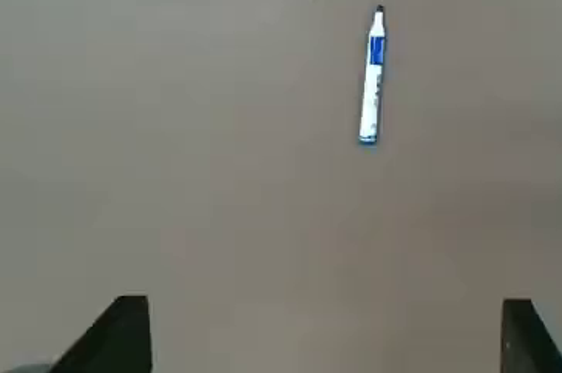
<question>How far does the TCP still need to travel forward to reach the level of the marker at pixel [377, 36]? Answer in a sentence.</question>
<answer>In the pointing direction, the distance still to close between the jaws and the marker at pixel [377, 36] is 443 mm.</answer>
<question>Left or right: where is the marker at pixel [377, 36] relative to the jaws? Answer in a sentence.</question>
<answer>To reach the marker at pixel [377, 36], the hand has to go right.</answer>
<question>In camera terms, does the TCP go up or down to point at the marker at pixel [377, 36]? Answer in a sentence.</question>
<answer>To line up on the marker at pixel [377, 36], the camera view shows the gripper should go up.</answer>
